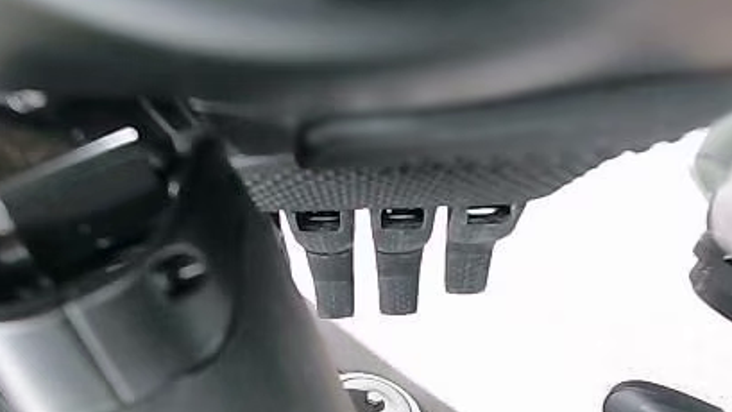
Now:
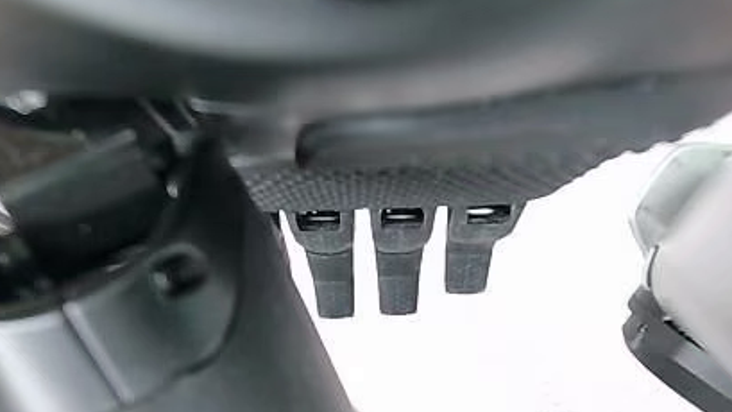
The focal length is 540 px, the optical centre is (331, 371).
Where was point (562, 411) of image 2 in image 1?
[639, 373]
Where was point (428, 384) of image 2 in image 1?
[496, 356]
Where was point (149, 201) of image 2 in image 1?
on the gripper
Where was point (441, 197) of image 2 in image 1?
on the gripper
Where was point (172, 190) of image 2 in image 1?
on the gripper
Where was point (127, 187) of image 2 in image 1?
on the gripper
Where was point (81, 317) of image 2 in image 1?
on the gripper
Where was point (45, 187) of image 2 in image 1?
on the gripper
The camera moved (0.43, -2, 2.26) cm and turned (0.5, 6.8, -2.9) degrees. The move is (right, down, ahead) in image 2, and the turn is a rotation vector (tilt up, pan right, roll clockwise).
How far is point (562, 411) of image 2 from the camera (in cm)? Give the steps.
Same point in image 1: (639, 373)
Lens distortion: small
Without the rotation = (639, 373) rotated by (-0.5, -6.8, 2.9) degrees = (559, 391)
Parallax in y = 391 − 411 = -20 px
Pixels from centre = 391 − 371 = 20 px
Depth = (focal length × move down − pixels from centre × move ahead) / parallax = (540 × (-2) − 20 × 2.26) / (-20) = (-1080 − 45.2) / (-20) = -1125.2 / (-20) = 56.3 cm
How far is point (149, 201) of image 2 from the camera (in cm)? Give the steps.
Same point in image 1: it moves with the camera, so can't triangulate
Depth by eye ≈ 5.6 cm
